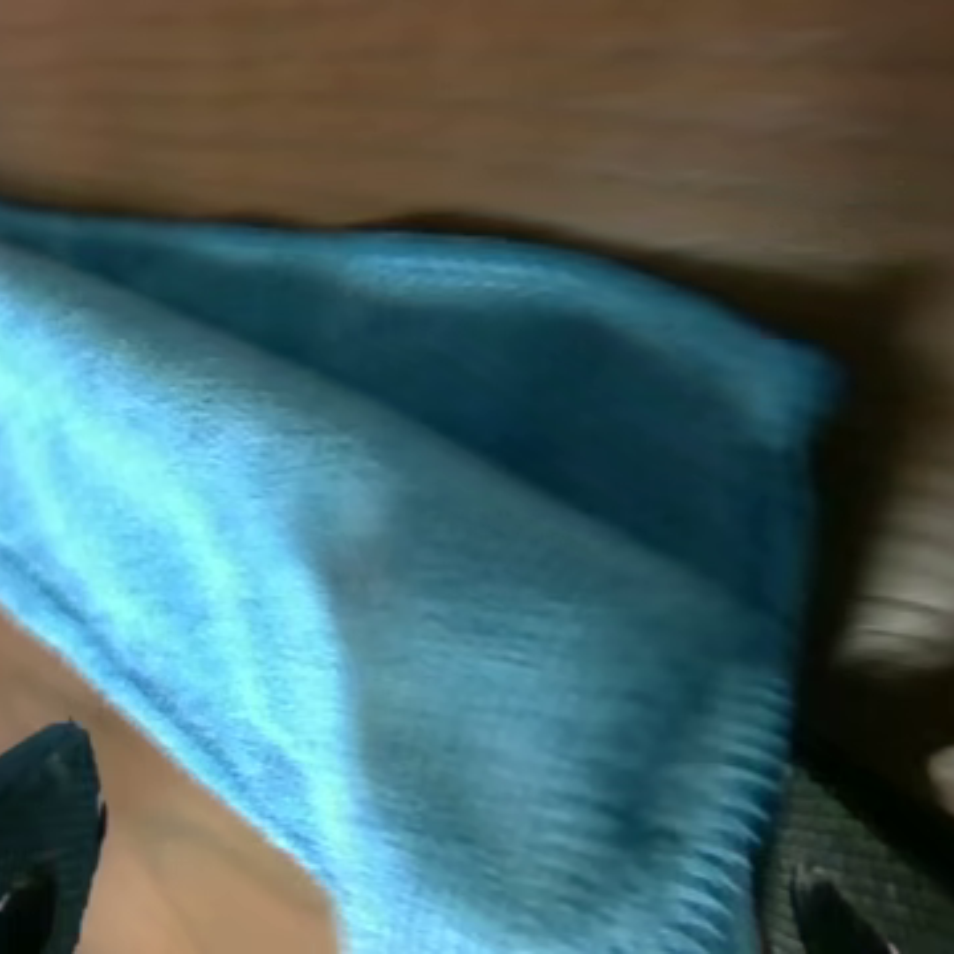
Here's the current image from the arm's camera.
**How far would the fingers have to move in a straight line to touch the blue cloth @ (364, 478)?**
Approximately 3.5 cm

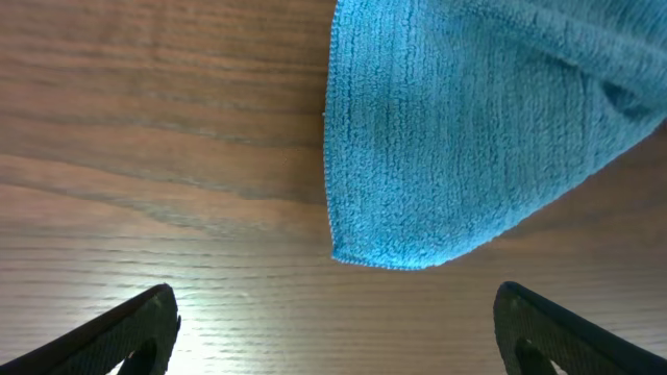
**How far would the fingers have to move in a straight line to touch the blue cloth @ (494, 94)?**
Approximately 13.7 cm

